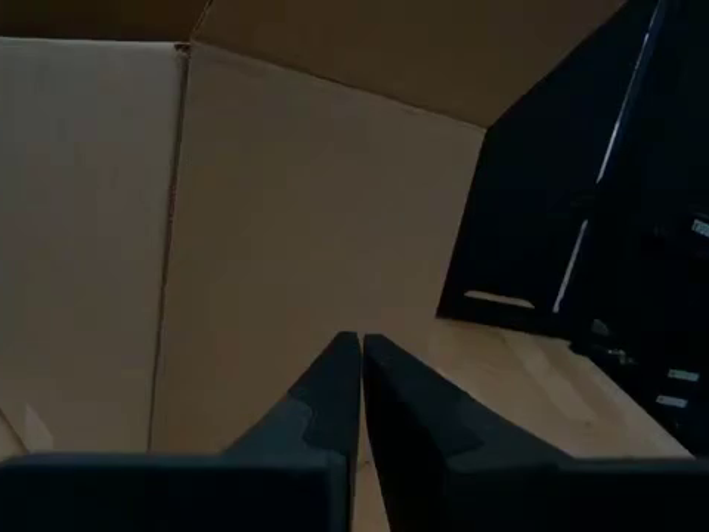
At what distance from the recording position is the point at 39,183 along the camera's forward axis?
25.4 centimetres

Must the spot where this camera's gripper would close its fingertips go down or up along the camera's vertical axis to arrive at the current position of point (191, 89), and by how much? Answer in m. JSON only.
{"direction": "up", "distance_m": 0.088}

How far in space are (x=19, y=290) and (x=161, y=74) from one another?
0.678 ft

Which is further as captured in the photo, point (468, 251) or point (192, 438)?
point (468, 251)

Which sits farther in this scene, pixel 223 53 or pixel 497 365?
pixel 497 365

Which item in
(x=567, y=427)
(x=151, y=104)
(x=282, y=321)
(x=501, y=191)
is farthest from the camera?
(x=501, y=191)

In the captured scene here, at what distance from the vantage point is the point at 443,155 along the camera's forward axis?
0.29 meters

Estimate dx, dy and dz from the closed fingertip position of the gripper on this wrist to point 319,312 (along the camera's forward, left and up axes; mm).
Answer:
(154, 20, -6)

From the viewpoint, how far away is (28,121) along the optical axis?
0.25 m

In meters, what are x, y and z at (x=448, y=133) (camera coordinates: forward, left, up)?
(0.290, -0.055, 0.078)

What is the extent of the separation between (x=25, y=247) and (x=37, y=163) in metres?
0.06

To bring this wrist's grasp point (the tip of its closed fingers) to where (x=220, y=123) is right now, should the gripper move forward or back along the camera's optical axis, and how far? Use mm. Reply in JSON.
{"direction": "forward", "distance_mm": 81}

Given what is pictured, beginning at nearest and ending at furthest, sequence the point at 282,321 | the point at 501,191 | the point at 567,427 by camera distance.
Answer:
1. the point at 282,321
2. the point at 567,427
3. the point at 501,191

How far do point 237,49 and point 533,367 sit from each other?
1.864 feet

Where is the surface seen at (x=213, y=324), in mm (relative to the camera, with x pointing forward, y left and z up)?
(219, 66, -27)

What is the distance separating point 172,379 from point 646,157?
29.37 inches

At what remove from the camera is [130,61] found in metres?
0.19

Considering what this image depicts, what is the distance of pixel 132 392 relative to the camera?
21.8cm

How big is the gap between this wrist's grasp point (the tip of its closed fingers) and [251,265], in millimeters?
125

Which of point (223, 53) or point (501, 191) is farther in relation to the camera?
point (501, 191)

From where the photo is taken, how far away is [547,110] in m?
0.74

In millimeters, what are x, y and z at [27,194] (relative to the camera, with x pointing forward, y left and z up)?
(266, 194, 43)

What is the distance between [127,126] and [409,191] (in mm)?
156

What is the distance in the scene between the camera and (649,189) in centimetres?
72.3

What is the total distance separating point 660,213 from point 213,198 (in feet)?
2.36

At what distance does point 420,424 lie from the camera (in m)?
0.07

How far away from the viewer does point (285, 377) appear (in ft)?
0.86
